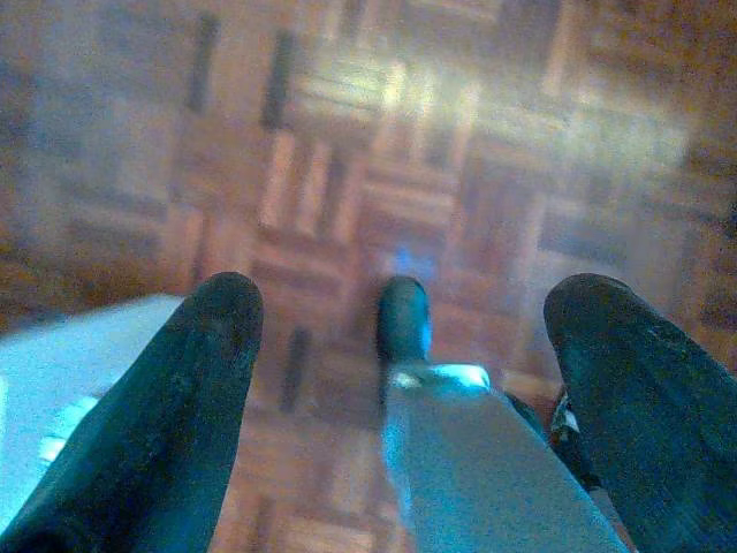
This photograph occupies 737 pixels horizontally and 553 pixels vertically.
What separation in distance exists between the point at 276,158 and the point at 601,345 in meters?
0.611

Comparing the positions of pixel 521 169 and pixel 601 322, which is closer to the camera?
pixel 601 322

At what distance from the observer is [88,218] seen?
0.651 meters

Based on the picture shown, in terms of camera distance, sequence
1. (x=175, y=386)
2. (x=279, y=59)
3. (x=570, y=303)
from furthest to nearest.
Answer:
1. (x=279, y=59)
2. (x=570, y=303)
3. (x=175, y=386)

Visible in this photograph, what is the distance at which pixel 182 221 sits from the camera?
0.654 m

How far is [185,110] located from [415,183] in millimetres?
329

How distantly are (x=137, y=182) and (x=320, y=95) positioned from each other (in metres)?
0.280

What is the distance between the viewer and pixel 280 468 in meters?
0.682

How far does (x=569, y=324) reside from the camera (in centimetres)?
9.4

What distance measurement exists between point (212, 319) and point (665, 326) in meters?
0.072

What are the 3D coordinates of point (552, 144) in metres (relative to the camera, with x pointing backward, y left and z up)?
(-0.647, -0.249, 0.181)

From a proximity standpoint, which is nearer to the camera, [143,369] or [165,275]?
[143,369]

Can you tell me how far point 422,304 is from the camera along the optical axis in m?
0.632

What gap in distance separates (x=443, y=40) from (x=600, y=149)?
10.34 inches

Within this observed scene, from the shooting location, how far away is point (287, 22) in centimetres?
61.3

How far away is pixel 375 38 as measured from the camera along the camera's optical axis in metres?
0.628

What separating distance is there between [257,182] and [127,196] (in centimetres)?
18.3

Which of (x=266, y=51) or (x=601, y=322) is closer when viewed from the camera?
(x=601, y=322)

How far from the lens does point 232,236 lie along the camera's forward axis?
0.647 meters

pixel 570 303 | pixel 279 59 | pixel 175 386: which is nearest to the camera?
pixel 175 386

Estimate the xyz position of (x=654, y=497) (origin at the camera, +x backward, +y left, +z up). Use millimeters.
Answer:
(-68, -41, -32)

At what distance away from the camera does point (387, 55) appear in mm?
632

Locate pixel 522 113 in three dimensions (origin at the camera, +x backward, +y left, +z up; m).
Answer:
(-0.641, -0.205, 0.222)
